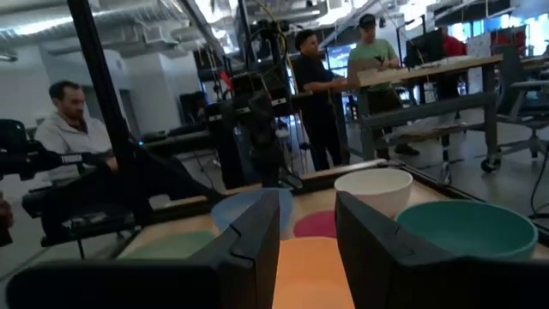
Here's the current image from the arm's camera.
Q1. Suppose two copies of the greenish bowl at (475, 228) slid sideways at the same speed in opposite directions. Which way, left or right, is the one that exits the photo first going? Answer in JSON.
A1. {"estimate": "right"}

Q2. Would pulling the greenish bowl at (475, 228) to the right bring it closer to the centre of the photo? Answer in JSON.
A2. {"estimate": "no"}

